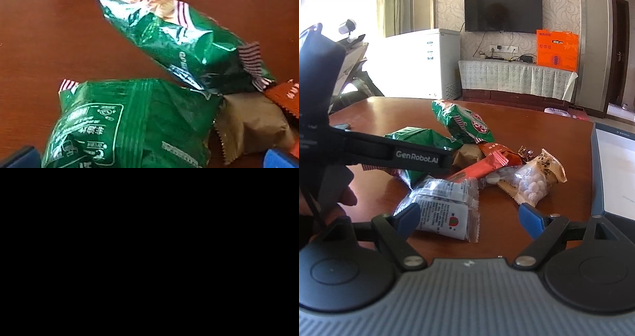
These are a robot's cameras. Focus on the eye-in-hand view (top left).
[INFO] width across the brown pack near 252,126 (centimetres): 4.9
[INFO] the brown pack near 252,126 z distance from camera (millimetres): 215
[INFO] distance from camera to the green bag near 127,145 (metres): 0.149
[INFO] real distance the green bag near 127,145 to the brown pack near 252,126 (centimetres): 10.1
